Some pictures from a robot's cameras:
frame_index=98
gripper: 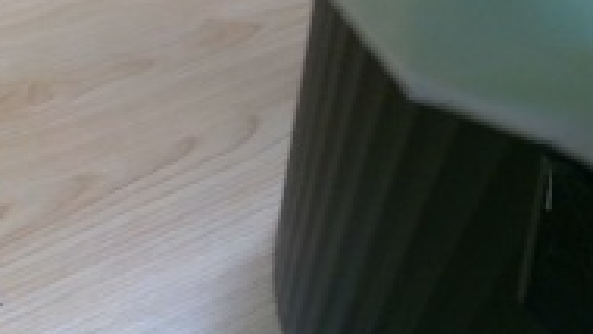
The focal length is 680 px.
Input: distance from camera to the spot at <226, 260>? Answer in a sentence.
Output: From the viewpoint of this photo, the spot at <226, 260> is 9.7 inches away.
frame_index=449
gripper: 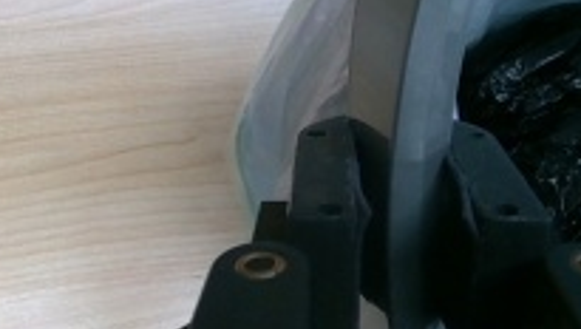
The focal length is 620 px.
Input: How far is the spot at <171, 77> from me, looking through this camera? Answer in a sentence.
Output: Looking through the camera, the spot at <171, 77> is about 14.6 inches away.
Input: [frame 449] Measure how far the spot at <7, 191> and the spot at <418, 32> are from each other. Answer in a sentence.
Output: The distance from the spot at <7, 191> to the spot at <418, 32> is 12.5 inches.
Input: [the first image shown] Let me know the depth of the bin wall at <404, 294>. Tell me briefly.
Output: The depth of the bin wall at <404, 294> is 6.1 inches.
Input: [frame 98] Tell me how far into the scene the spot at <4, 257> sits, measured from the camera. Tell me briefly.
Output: The spot at <4, 257> is at a depth of 8.9 inches.
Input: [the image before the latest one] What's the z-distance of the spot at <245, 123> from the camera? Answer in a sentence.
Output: The photo places the spot at <245, 123> at a depth of 11.9 inches.
